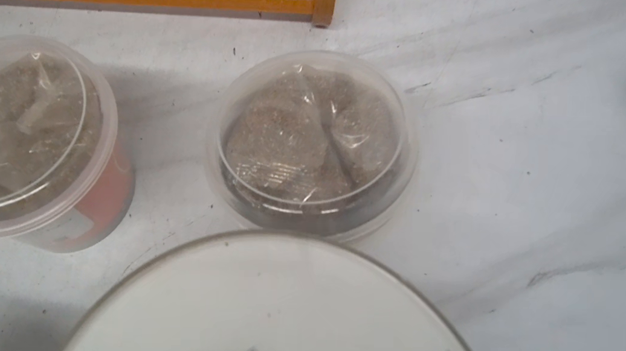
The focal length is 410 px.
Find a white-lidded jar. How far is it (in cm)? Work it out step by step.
Position in the image: (13, 161)
Opposite edges: (1, 236), (40, 37)
Apparent size = √((40 − 1)² + (236 − 37)²) = 203 px
Real size ≈ 7.9 cm
Distance = focal length × real size / apparent size = 410 × 7.9 / 203 = 16.0 cm
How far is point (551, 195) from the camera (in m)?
0.205
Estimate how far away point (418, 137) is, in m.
0.214
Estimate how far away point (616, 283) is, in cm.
18.8
